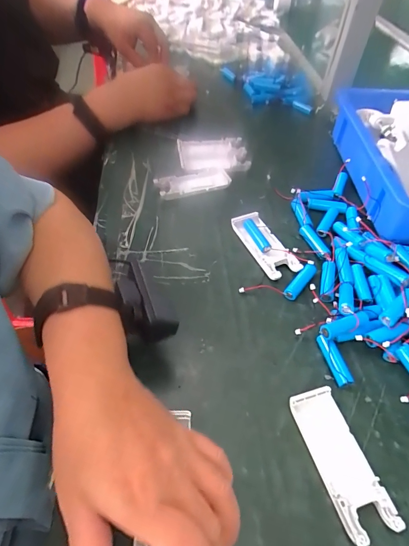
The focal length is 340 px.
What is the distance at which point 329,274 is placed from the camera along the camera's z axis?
15.14 inches

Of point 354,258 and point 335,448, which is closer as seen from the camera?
point 335,448

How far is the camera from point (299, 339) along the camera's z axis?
1.126 ft

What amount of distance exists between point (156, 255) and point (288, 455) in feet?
0.809

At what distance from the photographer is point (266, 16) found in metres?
0.905

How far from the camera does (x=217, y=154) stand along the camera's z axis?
54.0 centimetres

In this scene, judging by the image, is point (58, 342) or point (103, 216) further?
point (103, 216)

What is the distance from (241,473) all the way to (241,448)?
0.057ft

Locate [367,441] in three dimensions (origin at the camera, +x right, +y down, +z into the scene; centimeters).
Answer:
(13.6, 14.0, 28.4)

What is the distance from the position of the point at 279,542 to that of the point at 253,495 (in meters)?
0.032

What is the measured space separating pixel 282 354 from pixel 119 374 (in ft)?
0.541

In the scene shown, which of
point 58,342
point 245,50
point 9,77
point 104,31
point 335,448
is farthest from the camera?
point 245,50

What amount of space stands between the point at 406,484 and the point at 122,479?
22.3 cm

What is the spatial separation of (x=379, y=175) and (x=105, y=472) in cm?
40.0

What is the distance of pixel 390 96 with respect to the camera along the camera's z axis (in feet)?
1.740

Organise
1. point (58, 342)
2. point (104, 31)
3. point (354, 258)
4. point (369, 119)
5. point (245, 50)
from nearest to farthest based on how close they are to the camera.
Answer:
point (58, 342)
point (354, 258)
point (369, 119)
point (104, 31)
point (245, 50)

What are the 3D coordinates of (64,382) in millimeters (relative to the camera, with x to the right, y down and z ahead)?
(-93, 73, 227)

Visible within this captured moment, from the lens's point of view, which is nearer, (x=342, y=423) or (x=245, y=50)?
(x=342, y=423)

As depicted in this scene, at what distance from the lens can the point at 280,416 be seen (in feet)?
0.964

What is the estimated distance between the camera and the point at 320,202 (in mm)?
464

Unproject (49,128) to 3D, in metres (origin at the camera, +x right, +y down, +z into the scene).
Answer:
(-0.233, -0.217, 0.512)

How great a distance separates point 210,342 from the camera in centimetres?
33.4

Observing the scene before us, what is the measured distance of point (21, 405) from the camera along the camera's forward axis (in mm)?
269
